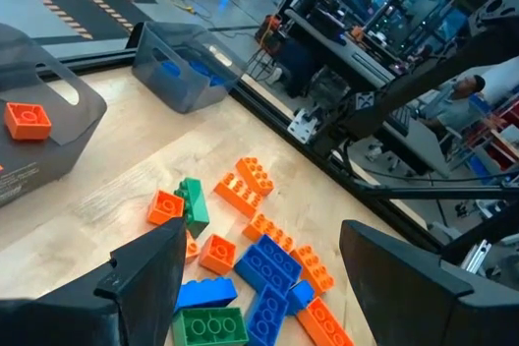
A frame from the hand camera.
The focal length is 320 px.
Prompt: Tell me which way, left or right, the TCP should go for the blue block at (208, 293).
Response: left

Prompt: What's the spacing between the jaw tips and the orange brick at (217, 251) in inches?
Response: approx. 9.5 inches

Prompt: Work out how much the end effector should move sideways and vertically to point at the green block at (208, 328). (in inches)
Response: left 1.3 inches and down 6.3 inches

